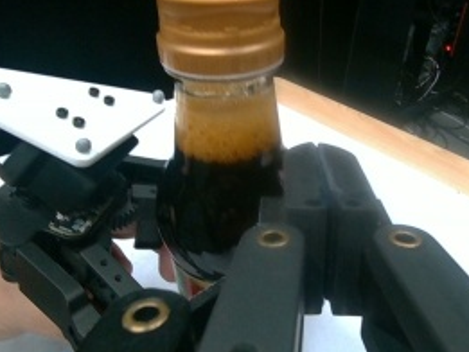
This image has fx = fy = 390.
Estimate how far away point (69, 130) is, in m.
0.14
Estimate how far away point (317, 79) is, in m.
1.52
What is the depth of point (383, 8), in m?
1.35
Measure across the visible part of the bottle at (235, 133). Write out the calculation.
True size: about 3.7 cm
Edges: (175, 135), (279, 133)
Size in pixels = sqrt((279 - 175)^2 + (135 - 133)^2) = 104 px
